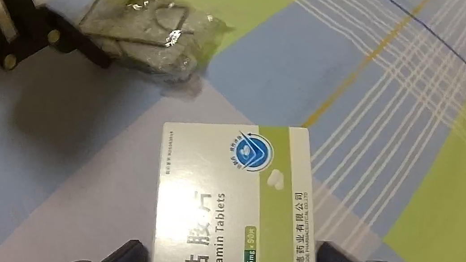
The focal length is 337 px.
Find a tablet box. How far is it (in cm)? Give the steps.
Location: (229, 219)
Opposite edges: (154, 230), (313, 234)
Size in the image = sqrt((313 - 154)**2 + (234 - 230)**2) = 159 px
Real size ~ 6.3 cm
Depth = focal length * real size / size in the image = 337 * 6.3 / 159 = 13.4 cm
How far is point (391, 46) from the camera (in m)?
0.200
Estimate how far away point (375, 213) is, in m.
0.161
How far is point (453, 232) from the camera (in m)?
0.158
